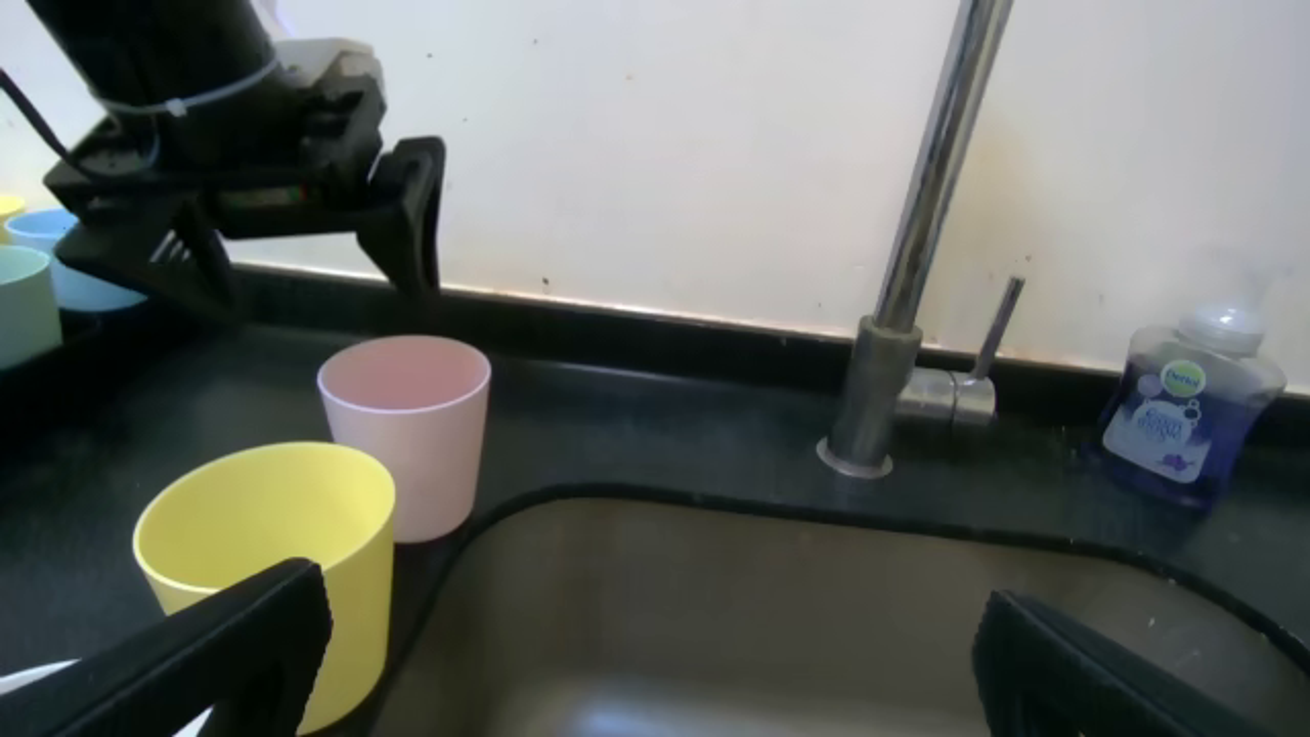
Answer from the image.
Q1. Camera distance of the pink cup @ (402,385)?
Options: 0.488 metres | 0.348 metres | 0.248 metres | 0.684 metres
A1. 0.348 metres

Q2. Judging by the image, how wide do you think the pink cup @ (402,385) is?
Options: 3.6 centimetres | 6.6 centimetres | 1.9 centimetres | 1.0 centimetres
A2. 6.6 centimetres

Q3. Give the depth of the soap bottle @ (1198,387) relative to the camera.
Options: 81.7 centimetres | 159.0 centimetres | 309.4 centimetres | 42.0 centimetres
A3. 42.0 centimetres

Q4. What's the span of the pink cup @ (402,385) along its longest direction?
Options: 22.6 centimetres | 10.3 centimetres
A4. 10.3 centimetres

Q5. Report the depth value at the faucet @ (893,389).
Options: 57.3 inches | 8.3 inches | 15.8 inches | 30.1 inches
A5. 15.8 inches

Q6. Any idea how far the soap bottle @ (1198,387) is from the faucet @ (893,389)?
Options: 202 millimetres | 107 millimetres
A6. 202 millimetres

